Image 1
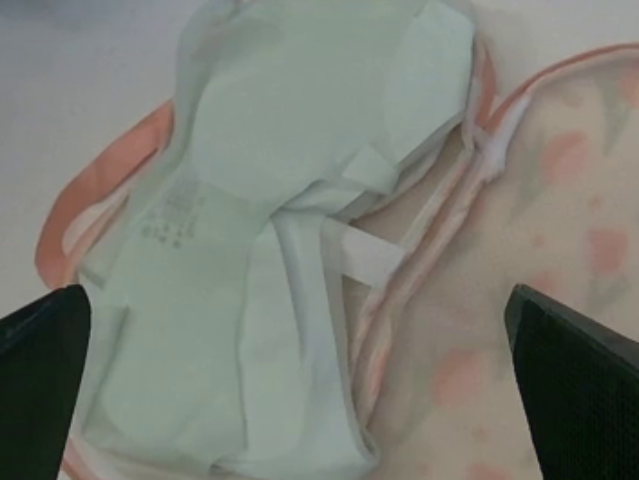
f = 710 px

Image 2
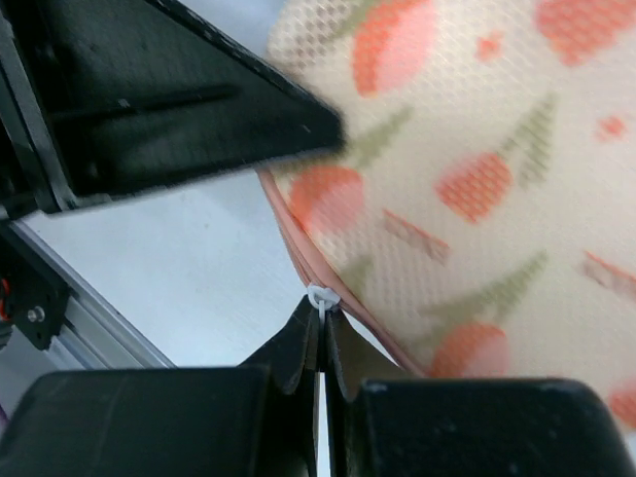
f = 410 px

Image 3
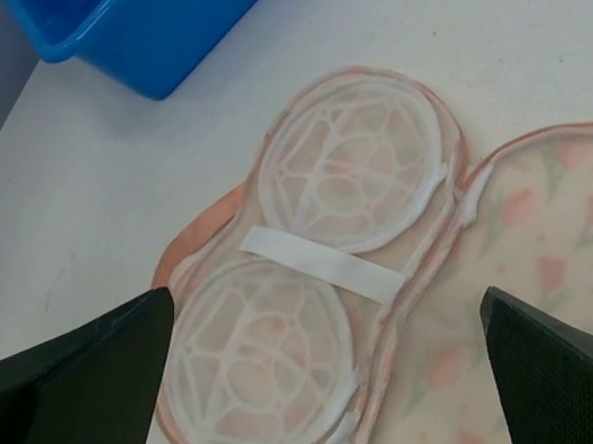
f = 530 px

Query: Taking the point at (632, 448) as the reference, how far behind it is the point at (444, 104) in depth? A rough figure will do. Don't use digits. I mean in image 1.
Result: Twenty-three centimetres
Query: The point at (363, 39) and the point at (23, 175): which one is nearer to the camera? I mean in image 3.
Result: The point at (363, 39)
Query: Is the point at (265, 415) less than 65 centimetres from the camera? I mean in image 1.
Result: Yes
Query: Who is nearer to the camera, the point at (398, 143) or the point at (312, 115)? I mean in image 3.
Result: The point at (398, 143)
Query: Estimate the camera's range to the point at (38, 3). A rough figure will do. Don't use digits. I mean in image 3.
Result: Sixty-four centimetres
